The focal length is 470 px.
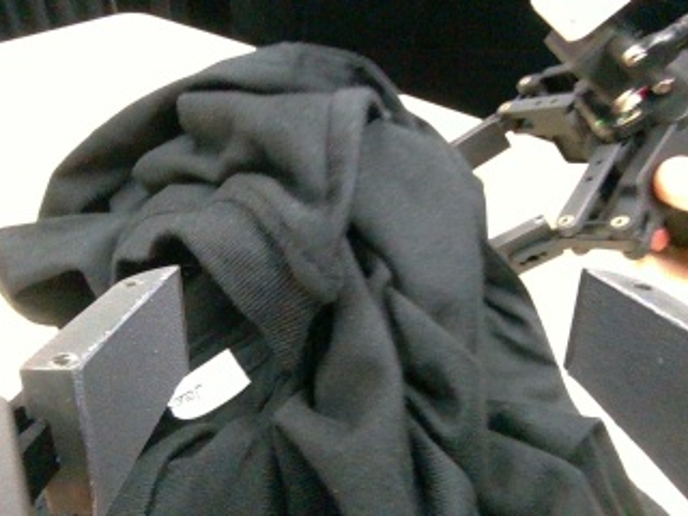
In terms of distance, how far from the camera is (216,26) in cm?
150.8

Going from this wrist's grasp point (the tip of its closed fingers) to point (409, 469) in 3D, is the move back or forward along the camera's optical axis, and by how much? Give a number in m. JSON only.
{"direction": "back", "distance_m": 0.028}

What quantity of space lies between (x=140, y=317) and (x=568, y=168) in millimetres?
324

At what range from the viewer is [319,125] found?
116 mm

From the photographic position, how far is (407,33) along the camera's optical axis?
43.01 inches

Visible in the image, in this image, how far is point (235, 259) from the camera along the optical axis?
10.3cm

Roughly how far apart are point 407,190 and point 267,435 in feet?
0.23

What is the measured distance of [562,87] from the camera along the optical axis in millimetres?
266

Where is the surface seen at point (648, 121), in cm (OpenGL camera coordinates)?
(13.3, 6.0, -20.5)

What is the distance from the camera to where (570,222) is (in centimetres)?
20.1

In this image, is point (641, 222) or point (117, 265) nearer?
point (117, 265)

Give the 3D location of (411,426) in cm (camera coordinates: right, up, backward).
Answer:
(1.4, -3.5, -9.6)

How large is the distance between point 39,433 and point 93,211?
0.14m

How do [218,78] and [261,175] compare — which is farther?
[218,78]

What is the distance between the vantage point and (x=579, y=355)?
0.10 m

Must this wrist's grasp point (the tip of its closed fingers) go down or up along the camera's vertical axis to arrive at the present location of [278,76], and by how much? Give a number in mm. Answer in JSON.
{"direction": "up", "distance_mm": 70}

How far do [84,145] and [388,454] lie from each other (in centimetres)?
15.6

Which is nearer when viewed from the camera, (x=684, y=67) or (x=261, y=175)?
(x=261, y=175)

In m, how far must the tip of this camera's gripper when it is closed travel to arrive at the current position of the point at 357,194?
0.02

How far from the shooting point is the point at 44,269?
0.498 ft

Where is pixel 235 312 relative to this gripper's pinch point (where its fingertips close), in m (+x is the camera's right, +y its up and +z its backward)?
(-0.042, -0.010, -0.035)

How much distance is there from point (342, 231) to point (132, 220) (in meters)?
0.08

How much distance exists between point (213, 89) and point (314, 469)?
0.13 metres

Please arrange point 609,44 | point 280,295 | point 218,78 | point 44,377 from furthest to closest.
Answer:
point 609,44 > point 218,78 > point 280,295 > point 44,377

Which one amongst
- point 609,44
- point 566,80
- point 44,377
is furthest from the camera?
point 566,80

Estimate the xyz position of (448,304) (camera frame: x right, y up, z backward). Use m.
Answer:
(0.024, -0.011, -0.108)

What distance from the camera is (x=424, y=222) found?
118 millimetres
